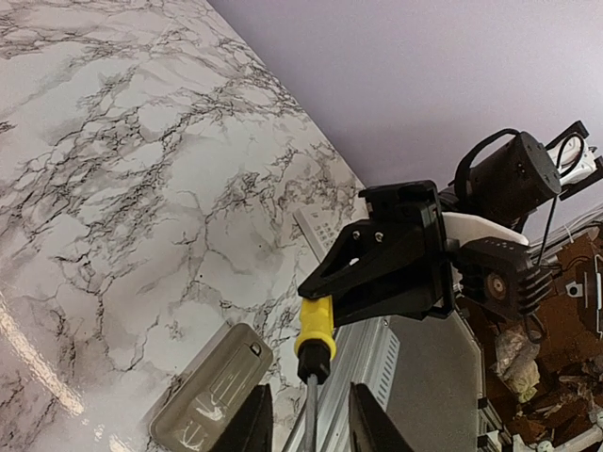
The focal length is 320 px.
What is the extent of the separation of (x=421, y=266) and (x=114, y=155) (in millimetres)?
285

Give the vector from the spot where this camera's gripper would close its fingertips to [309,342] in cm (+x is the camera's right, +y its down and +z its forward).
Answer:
(0.0, -0.6, 3.9)

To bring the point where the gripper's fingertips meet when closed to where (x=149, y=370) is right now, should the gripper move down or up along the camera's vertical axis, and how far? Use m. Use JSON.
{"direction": "down", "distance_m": 0.050}

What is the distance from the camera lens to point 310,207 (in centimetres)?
48.1

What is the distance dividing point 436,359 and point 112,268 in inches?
22.68

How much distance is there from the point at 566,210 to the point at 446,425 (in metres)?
0.543

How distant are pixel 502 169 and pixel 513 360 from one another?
196.4 cm

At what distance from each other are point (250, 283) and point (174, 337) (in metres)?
0.107

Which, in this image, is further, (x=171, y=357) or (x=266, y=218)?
(x=266, y=218)

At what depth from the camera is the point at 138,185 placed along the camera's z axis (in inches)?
10.75

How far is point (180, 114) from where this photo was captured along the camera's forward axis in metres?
0.362

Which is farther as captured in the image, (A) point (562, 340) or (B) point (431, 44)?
(A) point (562, 340)

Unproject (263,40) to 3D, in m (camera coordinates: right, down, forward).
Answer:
(-0.103, -0.448, 0.648)

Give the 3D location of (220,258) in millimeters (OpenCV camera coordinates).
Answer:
(-87, 25, 309)

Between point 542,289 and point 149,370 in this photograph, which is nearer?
point 542,289

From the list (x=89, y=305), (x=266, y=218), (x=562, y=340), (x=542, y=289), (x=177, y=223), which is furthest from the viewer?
(x=562, y=340)

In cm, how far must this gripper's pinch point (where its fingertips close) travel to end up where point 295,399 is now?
22.6

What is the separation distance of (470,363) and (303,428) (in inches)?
24.14

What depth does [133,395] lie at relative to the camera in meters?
0.184

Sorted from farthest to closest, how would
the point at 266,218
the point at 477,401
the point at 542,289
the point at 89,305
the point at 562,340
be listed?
the point at 562,340 > the point at 477,401 > the point at 266,218 > the point at 89,305 > the point at 542,289

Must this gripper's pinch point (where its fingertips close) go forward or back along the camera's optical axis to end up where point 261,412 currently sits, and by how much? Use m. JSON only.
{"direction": "back", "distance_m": 0.018}

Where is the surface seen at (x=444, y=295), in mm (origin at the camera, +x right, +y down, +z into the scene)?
(96, 44, 207)

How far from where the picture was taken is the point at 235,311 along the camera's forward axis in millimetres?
292

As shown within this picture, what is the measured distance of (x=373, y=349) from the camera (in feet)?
1.385

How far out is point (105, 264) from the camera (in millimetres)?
216

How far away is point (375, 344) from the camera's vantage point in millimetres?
434

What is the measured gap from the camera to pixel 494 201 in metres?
0.222
